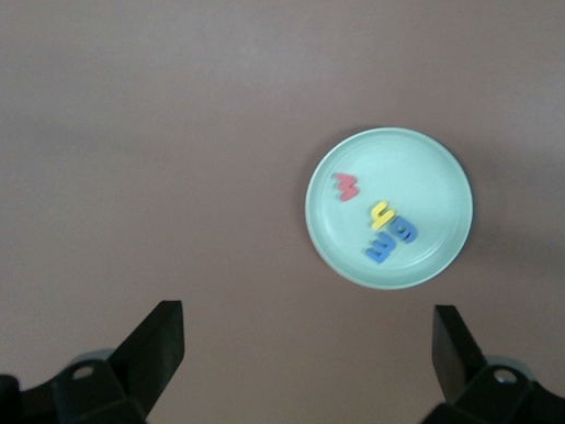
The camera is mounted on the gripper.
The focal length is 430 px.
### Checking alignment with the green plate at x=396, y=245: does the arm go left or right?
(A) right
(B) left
A

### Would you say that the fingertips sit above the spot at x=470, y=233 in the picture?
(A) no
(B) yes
A

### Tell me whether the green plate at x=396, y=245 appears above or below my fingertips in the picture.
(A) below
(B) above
B

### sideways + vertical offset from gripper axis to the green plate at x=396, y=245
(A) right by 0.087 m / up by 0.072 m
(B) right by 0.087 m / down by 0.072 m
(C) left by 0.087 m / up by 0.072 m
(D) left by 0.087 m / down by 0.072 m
B

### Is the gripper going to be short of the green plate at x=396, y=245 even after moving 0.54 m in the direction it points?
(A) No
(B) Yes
A

